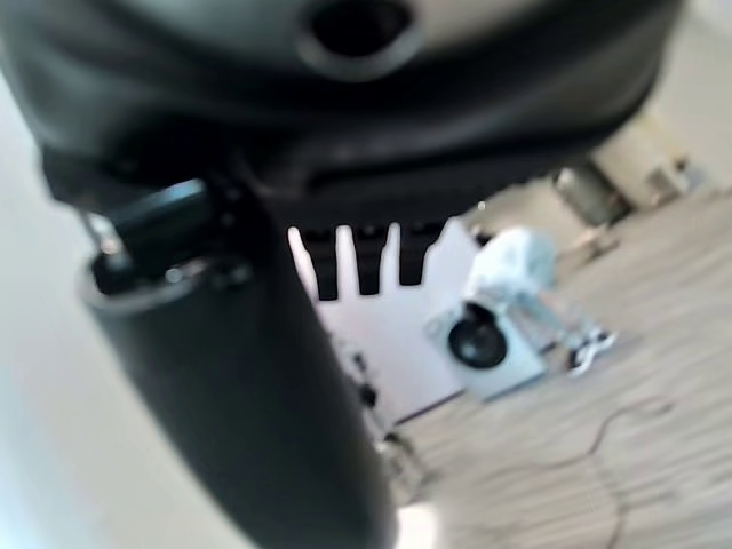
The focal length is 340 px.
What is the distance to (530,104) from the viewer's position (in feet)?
0.183

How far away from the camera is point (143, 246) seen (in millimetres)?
68

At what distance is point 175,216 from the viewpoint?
6.6 centimetres

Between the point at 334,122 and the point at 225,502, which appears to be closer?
the point at 334,122

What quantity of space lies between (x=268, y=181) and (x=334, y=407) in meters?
0.074

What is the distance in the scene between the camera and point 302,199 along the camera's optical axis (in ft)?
0.228

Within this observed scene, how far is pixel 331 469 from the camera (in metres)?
0.113

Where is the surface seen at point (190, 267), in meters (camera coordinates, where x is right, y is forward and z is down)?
(-0.035, 0.069, -0.004)

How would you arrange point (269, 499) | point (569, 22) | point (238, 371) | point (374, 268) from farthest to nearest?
point (374, 268)
point (269, 499)
point (238, 371)
point (569, 22)

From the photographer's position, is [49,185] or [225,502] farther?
[225,502]

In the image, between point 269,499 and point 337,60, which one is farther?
point 269,499

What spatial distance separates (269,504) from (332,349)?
56 millimetres

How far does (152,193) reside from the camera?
0.212ft

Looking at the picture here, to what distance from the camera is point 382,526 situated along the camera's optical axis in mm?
162

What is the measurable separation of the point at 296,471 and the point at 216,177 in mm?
85

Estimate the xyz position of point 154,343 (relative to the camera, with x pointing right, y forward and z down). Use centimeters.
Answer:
(-4.2, 6.9, 1.2)

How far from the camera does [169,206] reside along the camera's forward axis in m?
0.065

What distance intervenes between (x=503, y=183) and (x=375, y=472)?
0.427ft

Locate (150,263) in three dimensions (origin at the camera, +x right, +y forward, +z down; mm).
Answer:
(-44, 71, -5)

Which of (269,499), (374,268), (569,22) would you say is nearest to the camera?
(569,22)

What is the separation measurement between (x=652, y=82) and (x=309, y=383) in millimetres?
99

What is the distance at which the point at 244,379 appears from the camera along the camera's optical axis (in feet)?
0.266

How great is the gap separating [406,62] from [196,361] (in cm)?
7.0
